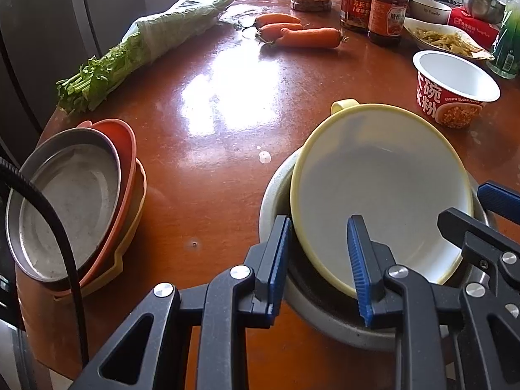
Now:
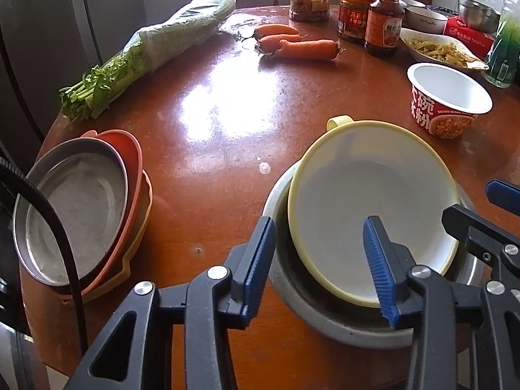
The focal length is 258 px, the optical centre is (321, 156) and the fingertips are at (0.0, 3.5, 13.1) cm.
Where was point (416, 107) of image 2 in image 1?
[422, 94]
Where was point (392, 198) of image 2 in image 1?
[400, 186]
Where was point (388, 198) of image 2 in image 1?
[396, 187]
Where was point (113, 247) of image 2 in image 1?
[104, 240]
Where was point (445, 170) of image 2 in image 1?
[456, 157]
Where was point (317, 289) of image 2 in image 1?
[322, 286]
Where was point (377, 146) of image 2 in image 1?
[384, 131]
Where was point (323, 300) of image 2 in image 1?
[327, 299]
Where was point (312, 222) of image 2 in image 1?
[314, 213]
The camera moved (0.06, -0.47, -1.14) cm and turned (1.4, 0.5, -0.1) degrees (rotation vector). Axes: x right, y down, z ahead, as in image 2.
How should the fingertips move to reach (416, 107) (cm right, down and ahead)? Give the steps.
Match in image 1: (422, 94)
Lens distortion: small
Without the rotation = (422, 94) rotated by (-1.4, -0.5, 0.1) degrees = (419, 101)
Shift in y = 101 - 107 = -6 px, too small to triangulate
Depth ≈ 28.2 cm
Right of the camera ≈ 11.0 cm
Down from the camera ≈ -5.8 cm
From the fingertips = (right, down, depth) - fingertips = (11.0, -5.8, 28.2) - (0.0, 3.5, 13.1) = (11.0, -9.3, 15.1) cm
Would the fingertips close on that exact spot? no
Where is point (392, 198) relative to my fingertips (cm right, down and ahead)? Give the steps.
Match in image 1: (400, 186)
Lens distortion: small
Without the rotation = (400, 186) rotated by (-1.4, -0.5, 0.1) degrees = (398, 192)
Shift in x = 398 - 392 = 6 px, too small to triangulate
Depth ≈ 17.0 cm
Right of the camera = (x - centre x) * depth / focal length = (392 - 321) * 17.0 / 258 = 4.7 cm
Down from the camera = (y - centre y) * depth / focal length = (198 - 156) * 17.0 / 258 = 2.8 cm
From the fingertips = (right, down, depth) - fingertips = (4.7, 2.8, 17.0) - (0.0, 3.5, 13.1) = (4.7, -0.7, 3.9) cm
Would the fingertips close on that exact spot? no
